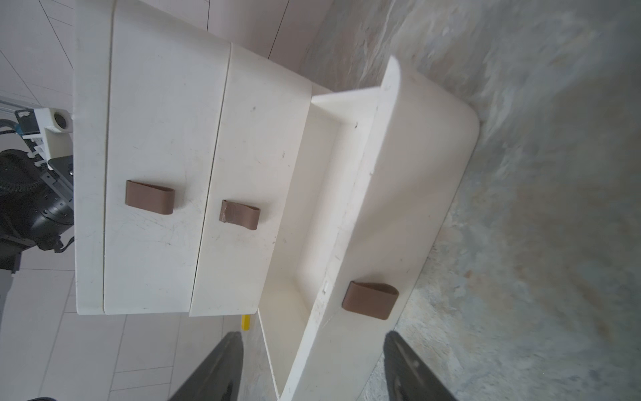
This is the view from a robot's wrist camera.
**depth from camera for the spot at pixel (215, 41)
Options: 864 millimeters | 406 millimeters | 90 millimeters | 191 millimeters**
191 millimeters

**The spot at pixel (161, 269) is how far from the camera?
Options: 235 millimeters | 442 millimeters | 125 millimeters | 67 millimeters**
235 millimeters

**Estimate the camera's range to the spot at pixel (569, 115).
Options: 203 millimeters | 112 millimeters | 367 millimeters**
112 millimeters

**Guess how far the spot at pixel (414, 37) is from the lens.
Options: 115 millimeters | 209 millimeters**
209 millimeters

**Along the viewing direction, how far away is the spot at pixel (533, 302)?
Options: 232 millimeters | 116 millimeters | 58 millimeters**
116 millimeters

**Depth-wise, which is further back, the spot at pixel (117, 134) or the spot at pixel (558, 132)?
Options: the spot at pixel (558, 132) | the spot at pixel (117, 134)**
the spot at pixel (117, 134)

